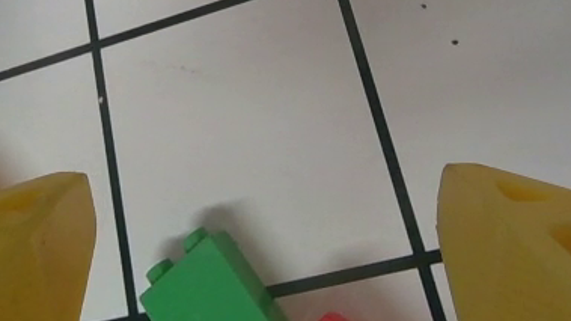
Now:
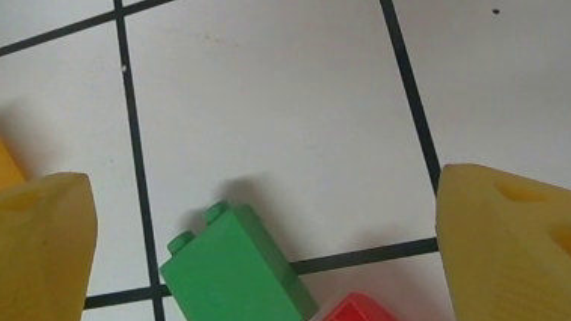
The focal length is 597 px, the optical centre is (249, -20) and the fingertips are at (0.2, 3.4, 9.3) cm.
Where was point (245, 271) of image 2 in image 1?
[224, 296]
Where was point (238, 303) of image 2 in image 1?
out of view
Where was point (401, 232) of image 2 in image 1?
[373, 253]
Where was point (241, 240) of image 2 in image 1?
[220, 265]
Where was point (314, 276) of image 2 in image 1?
[289, 299]
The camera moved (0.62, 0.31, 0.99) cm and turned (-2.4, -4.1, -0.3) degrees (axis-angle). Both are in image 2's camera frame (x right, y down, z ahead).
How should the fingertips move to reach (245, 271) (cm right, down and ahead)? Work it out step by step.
In image 1: (224, 296)
Lens distortion: small
Without the rotation = (224, 296) rotated by (2.4, 4.1, 0.3) degrees = (265, 264)
Shift in x = 265 - 245 = 20 px
Pixels from centre = 265 - 249 = 16 px
Depth = (focal length · move right - pixels from centre · move ahead) / shift = (597 · 0.62 - 16 · 0.99) / 20 = (370.14 - 15.84) / 20 = 354.3 / 20 = 17.7 cm
Right of the camera = (x - centre x) · depth / focal length = (245 - 249) · 17.7 / 597 = -0.1 cm
Down from the camera = (y - centre y) · depth / focal length = (271 - (-20)) · 17.7 / 597 = 8.6 cm
From the fingertips = (right, down, depth) - fingertips = (-0.1, 8.6, 17.7) - (0.2, 3.4, 9.3) = (-0.3, 5.2, 8.4) cm
Between the fingers? no
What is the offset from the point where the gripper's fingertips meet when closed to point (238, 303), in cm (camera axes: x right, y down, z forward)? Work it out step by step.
In image 1: out of view, so can't triangulate
Depth ≈ 17.5 cm
Right of the camera = (x - centre x) · depth / focal length = (238 - 249) · 17.5 / 597 = -0.3 cm
Down from the camera = (y - centre y) · depth / focal length = (303 - (-20)) · 17.5 / 597 = 9.5 cm
From the fingertips = (right, down, depth) - fingertips = (-0.3, 9.5, 17.5) - (0.2, 3.4, 9.3) = (-0.5, 6.1, 8.2) cm
Between the fingers? no
